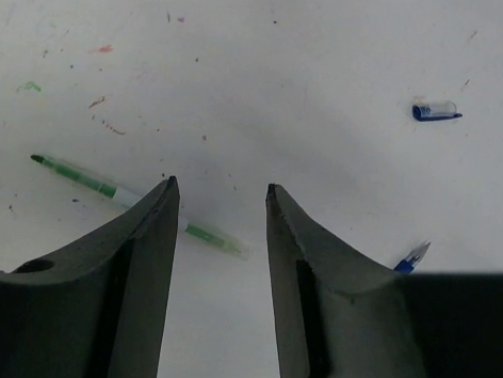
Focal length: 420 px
If an object at the centre and the green pen @ (126, 198) were listed from right to left, would the green pen @ (126, 198) be listed before or after the centre object? After
Seen from the wrist camera, if the arm fetches the blue pen @ (417, 253) and brings it back to the gripper's starting point, is the trip out a move to the left? No
Scanning the image column by column from right to left, which do you reach first, the green pen @ (126, 198) or the blue pen @ (417, 253)? The blue pen
